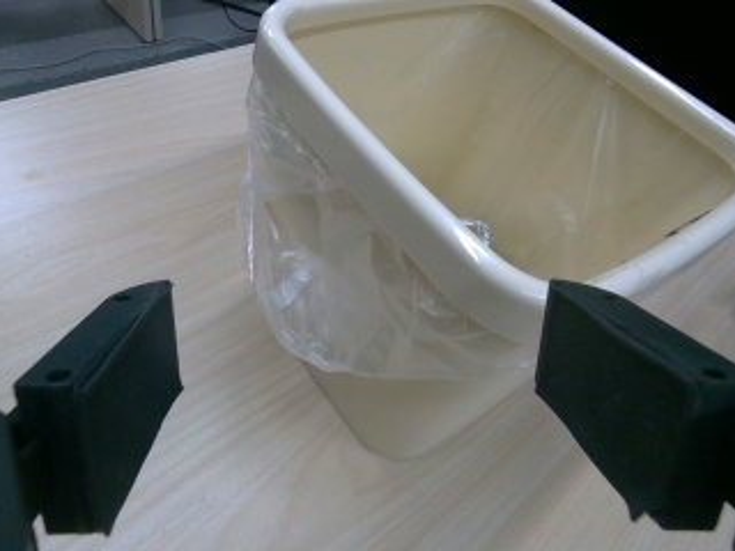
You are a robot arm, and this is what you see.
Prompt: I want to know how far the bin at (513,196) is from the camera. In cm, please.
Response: 29.8 cm

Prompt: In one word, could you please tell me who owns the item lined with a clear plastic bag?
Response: Unknown

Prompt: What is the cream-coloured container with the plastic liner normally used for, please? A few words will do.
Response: Holding rubbish

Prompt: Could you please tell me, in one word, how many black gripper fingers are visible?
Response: Two

